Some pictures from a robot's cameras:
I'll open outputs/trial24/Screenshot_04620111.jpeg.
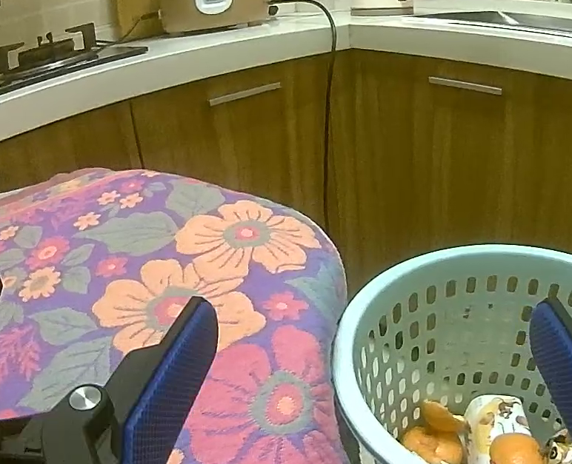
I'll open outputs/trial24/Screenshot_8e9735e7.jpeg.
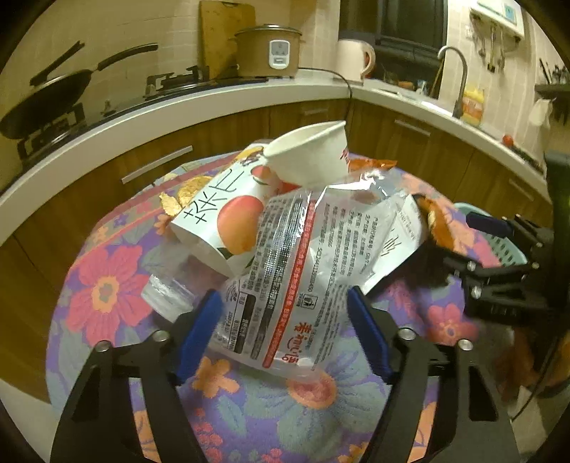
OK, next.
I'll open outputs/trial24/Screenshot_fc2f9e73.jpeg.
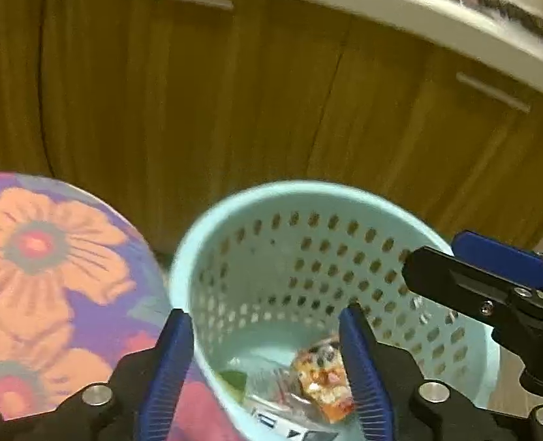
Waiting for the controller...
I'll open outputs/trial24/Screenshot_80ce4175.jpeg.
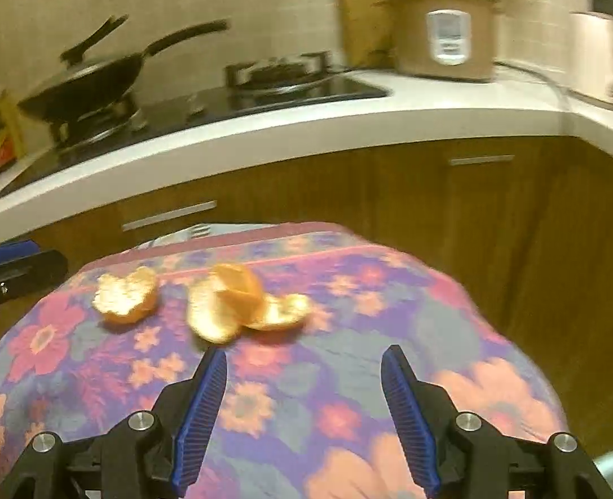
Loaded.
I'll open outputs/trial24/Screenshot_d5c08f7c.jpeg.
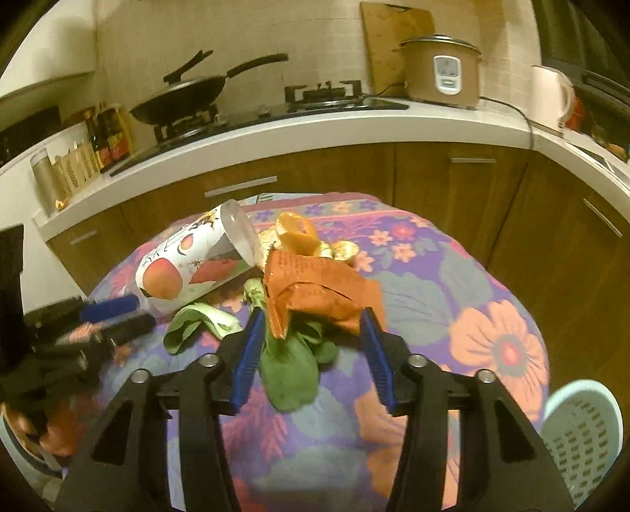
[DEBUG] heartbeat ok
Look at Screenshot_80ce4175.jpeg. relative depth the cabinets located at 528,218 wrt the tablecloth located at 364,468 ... 42.2 centimetres.
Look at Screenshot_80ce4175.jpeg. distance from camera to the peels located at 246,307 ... 27.1 centimetres.
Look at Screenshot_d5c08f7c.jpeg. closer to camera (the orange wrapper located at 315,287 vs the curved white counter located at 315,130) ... The orange wrapper.
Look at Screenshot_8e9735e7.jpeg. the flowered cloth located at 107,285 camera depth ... 16.8 centimetres.
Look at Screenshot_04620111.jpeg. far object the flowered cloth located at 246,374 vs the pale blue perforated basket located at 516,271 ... The pale blue perforated basket.
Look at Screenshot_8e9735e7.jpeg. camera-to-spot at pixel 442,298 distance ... 16.9 centimetres.
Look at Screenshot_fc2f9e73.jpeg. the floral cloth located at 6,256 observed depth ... 19.2 centimetres.
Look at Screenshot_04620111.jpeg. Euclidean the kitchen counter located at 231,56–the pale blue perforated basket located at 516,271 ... 54.1 centimetres.
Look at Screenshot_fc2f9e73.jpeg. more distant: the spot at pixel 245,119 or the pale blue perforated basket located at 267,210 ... The spot at pixel 245,119.
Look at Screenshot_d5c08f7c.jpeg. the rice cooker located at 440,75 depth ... 47.4 centimetres.
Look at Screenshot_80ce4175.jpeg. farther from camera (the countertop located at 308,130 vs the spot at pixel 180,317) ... The countertop located at 308,130.
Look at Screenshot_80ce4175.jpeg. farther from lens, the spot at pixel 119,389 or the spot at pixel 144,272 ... The spot at pixel 144,272.
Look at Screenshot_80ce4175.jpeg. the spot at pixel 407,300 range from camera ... 29.2 centimetres.
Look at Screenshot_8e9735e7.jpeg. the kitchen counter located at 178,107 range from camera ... 28.6 centimetres.
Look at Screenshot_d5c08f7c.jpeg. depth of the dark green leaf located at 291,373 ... 15.3 centimetres.
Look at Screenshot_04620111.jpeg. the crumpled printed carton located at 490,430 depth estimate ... 37.8 centimetres.
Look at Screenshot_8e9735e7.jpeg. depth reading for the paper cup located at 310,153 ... 13.7 centimetres.
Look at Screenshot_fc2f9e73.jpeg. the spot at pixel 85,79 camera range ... 70.0 centimetres.
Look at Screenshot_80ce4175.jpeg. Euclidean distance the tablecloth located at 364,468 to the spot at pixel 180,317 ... 22.0 centimetres.
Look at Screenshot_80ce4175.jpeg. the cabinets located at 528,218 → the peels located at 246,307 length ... 61.0 centimetres.
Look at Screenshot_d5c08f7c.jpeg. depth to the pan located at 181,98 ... 47.1 centimetres.
